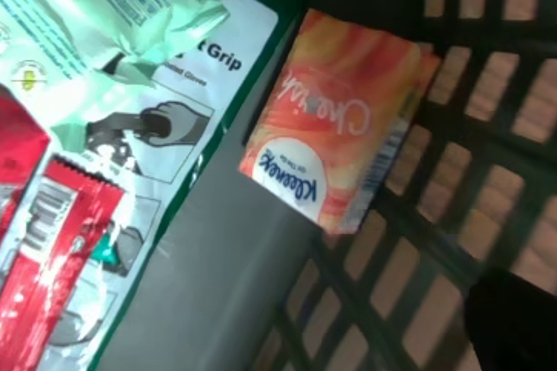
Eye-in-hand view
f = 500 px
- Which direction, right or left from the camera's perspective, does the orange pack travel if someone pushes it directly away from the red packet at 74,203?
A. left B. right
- B.
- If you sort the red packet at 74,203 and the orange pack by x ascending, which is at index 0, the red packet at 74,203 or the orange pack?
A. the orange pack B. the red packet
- B.
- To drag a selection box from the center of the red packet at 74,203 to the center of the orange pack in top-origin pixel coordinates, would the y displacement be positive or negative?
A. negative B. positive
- A.
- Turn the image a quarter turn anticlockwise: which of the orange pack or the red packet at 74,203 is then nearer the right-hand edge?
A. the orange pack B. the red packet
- B.
